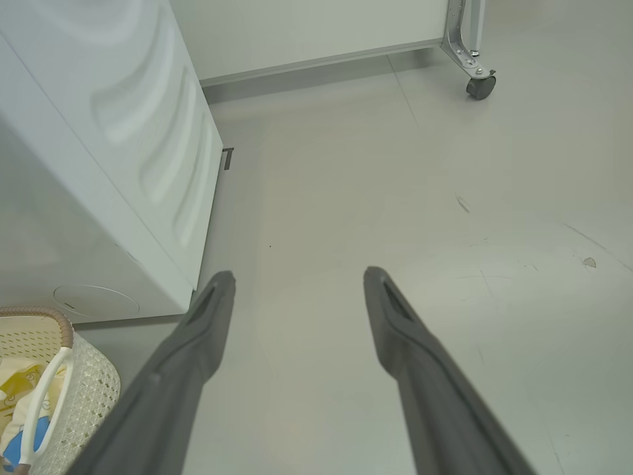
Tell me how far into the scene the spot at <502, 24> sits, measured from the camera. -> It's about 1003 millimetres away.
Tell me the distance between the camera and the spot at <406, 169>. -> About 661 millimetres.
What's the front-to-back distance from the basket seen at <90, 382> to the spot at <452, 194>, relative to the camera? -> Estimated 239 millimetres.
How far does the camera sit from the spot at <289, 166>? -> The spot at <289, 166> sits about 709 millimetres away.
What depth would a depth sensor at the camera report for the spot at <115, 86>? -> Somewhere near 353 millimetres.
Find the depth of the spot at <242, 250>. -> 581 millimetres, roughly.
